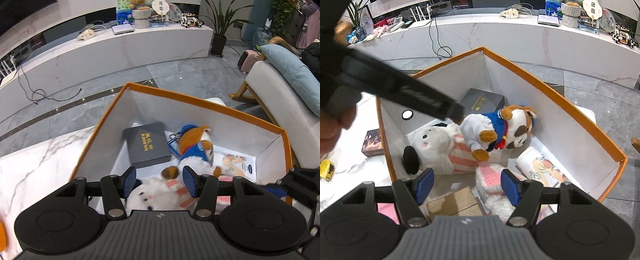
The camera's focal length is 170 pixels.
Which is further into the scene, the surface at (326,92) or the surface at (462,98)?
surface at (462,98)

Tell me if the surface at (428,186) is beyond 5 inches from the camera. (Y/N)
N

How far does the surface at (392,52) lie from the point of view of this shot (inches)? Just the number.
57.6

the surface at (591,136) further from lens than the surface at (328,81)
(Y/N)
Y

